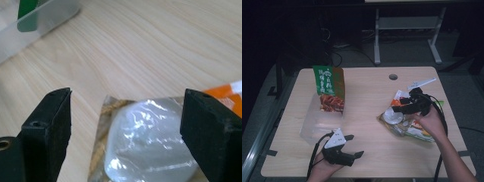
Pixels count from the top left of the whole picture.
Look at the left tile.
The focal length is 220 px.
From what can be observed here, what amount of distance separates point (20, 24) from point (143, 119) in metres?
0.203

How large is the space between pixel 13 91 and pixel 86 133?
123 mm

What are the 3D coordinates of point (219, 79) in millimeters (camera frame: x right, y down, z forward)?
(108, -13, 248)

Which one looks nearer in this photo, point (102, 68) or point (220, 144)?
point (220, 144)

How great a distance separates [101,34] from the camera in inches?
12.14

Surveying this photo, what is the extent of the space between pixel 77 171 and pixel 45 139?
0.556ft

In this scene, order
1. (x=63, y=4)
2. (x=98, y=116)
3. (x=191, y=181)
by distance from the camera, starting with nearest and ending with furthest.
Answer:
(x=191, y=181) < (x=98, y=116) < (x=63, y=4)

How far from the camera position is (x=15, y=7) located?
0.367 meters

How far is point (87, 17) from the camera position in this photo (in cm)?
33.0

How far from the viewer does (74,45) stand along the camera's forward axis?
0.306 meters

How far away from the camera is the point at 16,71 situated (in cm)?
29.9

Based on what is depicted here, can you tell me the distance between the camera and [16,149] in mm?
62

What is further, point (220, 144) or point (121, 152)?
point (121, 152)

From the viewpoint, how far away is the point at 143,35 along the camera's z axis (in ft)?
0.970

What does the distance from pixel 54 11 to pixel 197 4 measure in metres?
0.199

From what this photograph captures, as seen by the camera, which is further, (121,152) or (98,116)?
(98,116)

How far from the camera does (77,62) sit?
11.44 inches

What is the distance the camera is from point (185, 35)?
28.5 cm

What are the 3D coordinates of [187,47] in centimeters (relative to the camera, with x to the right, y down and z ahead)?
(8.1, -5.3, 27.5)

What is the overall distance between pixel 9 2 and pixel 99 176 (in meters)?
0.348

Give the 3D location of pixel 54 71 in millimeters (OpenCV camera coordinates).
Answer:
(-90, -27, 289)

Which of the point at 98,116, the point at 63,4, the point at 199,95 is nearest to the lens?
the point at 199,95
